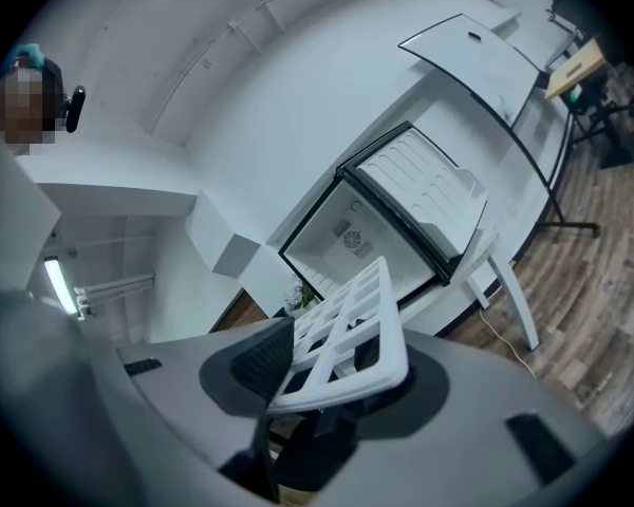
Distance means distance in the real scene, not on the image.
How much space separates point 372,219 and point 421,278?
310 mm

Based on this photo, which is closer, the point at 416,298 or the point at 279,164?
the point at 416,298

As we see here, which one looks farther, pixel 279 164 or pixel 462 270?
pixel 279 164

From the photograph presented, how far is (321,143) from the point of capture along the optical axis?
87.4cm

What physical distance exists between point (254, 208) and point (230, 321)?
1285 millimetres

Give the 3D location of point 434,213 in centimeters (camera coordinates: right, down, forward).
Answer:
(35.0, -11.4, 39.9)

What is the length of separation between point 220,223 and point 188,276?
108.9 centimetres

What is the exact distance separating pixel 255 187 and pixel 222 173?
408 millimetres

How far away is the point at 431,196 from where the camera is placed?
0.407 m

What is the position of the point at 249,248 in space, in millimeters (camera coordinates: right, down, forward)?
(-464, -30, 1056)

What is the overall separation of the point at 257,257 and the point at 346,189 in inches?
32.41

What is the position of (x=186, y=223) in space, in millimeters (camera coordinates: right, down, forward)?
(-1094, -239, 1109)

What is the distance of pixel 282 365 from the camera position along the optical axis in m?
0.096

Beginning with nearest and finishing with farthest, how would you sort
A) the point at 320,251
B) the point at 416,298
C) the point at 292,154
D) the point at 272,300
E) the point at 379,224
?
the point at 416,298
the point at 379,224
the point at 320,251
the point at 292,154
the point at 272,300

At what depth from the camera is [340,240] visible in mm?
729

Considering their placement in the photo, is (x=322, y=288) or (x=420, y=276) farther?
(x=322, y=288)

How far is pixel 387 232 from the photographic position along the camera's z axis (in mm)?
629

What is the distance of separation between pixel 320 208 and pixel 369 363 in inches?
18.85

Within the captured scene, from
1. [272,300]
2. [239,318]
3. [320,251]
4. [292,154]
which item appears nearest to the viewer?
[320,251]

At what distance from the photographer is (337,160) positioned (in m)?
0.871

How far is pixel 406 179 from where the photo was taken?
41.4 centimetres

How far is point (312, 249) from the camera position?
2.498ft

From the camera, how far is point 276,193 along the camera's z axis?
1.016m
